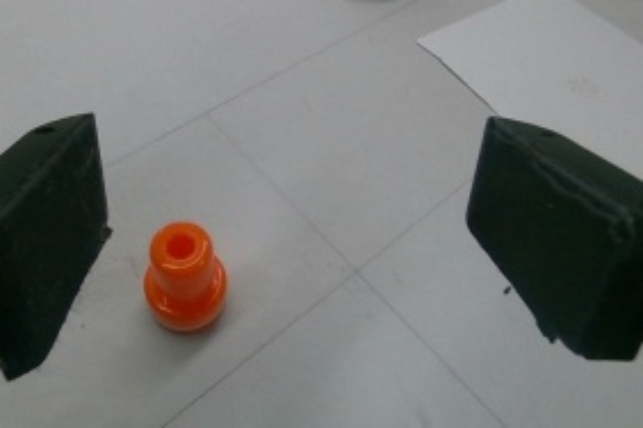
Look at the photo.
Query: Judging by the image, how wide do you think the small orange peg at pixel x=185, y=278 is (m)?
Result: 0.025 m.
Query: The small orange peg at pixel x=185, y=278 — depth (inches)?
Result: 5.4 in.
